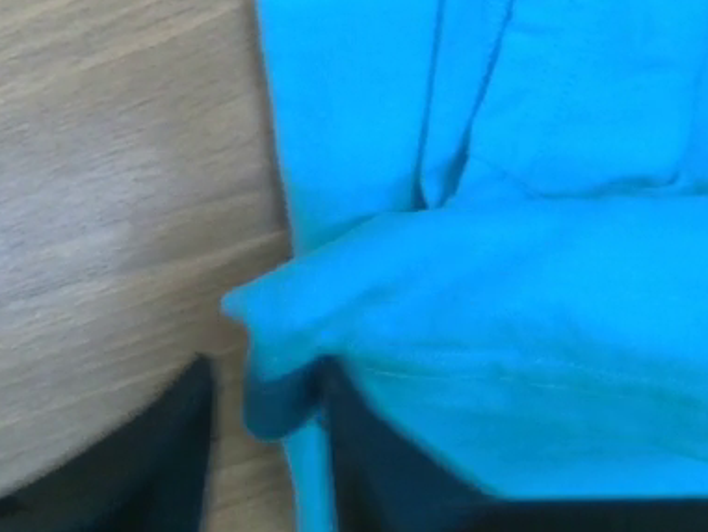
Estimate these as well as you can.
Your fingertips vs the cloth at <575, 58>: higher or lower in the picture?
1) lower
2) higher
1)
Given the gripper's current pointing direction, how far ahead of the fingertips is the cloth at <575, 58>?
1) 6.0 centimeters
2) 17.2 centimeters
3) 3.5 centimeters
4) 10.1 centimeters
1)
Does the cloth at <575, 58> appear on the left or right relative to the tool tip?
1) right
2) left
1)
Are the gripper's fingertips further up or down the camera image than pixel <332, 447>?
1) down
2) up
2)
